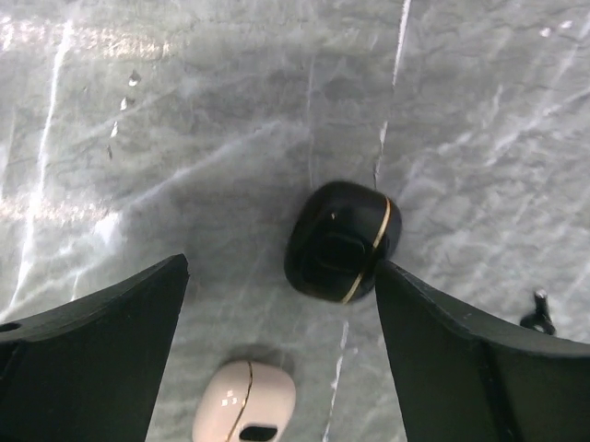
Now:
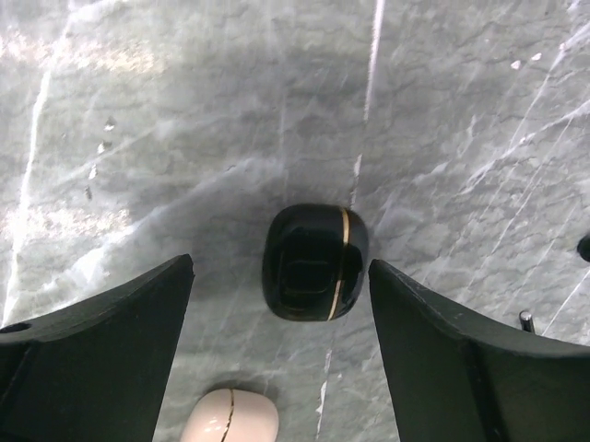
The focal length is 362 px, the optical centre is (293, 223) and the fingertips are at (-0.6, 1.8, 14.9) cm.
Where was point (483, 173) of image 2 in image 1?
[507, 145]
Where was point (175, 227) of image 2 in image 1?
[197, 191]
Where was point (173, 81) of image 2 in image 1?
[200, 35]
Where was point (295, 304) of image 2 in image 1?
[315, 282]
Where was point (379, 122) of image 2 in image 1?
[407, 87]
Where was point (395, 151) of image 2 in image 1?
[421, 119]
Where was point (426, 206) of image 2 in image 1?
[449, 177]
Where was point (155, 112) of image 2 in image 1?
[180, 68]
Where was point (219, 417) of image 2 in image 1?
[236, 391]
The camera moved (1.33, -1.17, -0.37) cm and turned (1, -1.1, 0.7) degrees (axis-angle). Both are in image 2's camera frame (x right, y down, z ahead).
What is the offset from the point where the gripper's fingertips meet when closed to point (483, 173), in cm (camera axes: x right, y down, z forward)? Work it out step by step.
Match in image 1: (507, 145)
Lens distortion: small
Without the rotation = (507, 145) rotated by (-1, 1.1, -0.7) degrees = (515, 148)
Parallax in x = 515 - 483 = 32 px
Pixels from centre = 515 - 293 = 222 px
Depth = (focal length * move right - pixels from centre * move ahead) / parallax = (362 * 1.33 - 222 * (-0.37)) / 32 = (481.46 - (-82.14)) / 32 = 563.6 / 32 = 17.6 cm
Right of the camera = (x - centre x) * depth / focal length = (483 - 293) * 17.6 / 362 = 9.2 cm
Down from the camera = (y - centre y) * depth / focal length = (173 - 223) * 17.6 / 362 = -2.4 cm
Offset = (right, down, depth) - fingertips = (9.2, -2.4, 17.6) - (-0.6, 1.8, 14.9) = (9.8, -4.2, 2.7) cm
Between the fingers? no
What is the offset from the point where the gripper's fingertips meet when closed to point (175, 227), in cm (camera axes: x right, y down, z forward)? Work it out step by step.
Match in image 1: (197, 191)
Lens distortion: small
Without the rotation = (197, 191) rotated by (-1, 1.1, -0.7) degrees = (204, 199)
Parallax in x = 204 - 175 = 29 px
Pixels from centre = 204 - 293 = -89 px
Depth = (focal length * move right - pixels from centre * move ahead) / parallax = (362 * 1.33 - (-89) * (-0.37)) / 29 = (481.46 - 32.93) / 29 = 448.53 / 29 = 15.5 cm
Right of the camera = (x - centre x) * depth / focal length = (175 - 293) * 15.5 / 362 = -5.1 cm
Down from the camera = (y - centre y) * depth / focal length = (227 - 223) * 15.5 / 362 = 0.2 cm
Offset = (right, down, depth) - fingertips = (-5.1, 0.2, 15.5) - (-0.6, 1.8, 14.9) = (-4.5, -1.6, 0.6) cm
Between the fingers? maybe
